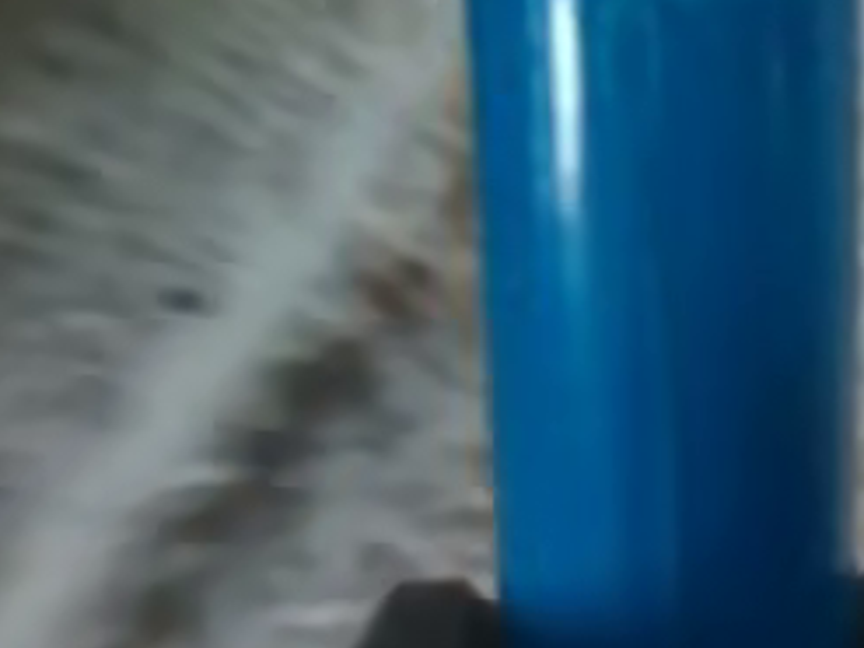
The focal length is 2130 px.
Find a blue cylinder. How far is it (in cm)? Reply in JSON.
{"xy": [662, 22], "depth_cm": 7.5}
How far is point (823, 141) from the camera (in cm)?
7.9
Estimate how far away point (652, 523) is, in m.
0.083
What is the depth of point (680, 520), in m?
0.083
